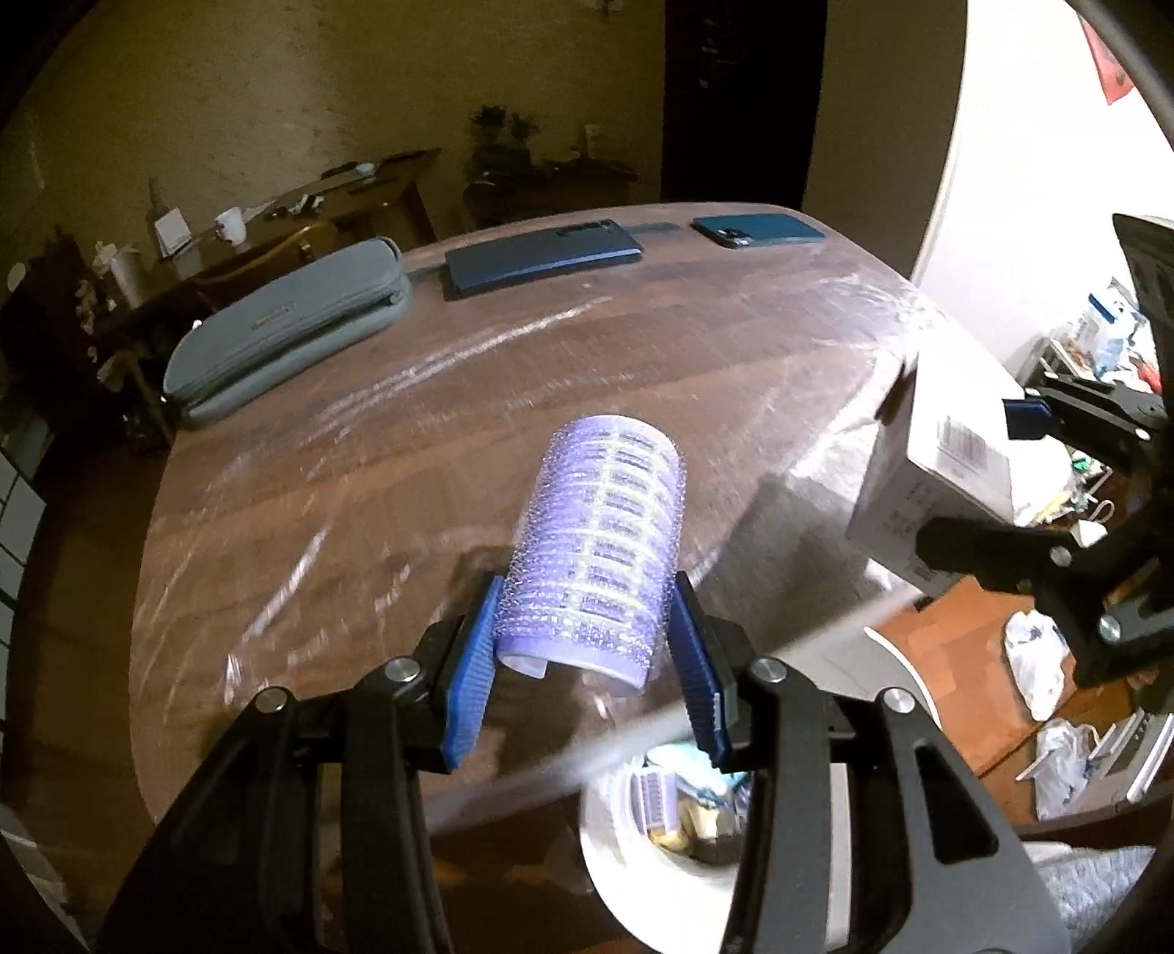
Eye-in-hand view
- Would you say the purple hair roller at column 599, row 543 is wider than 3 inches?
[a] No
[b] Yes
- [a]
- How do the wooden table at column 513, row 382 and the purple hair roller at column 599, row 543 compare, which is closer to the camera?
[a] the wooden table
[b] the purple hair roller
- [b]
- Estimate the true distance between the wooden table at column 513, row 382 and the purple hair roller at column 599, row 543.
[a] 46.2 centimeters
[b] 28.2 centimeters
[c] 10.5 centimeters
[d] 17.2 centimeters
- [d]
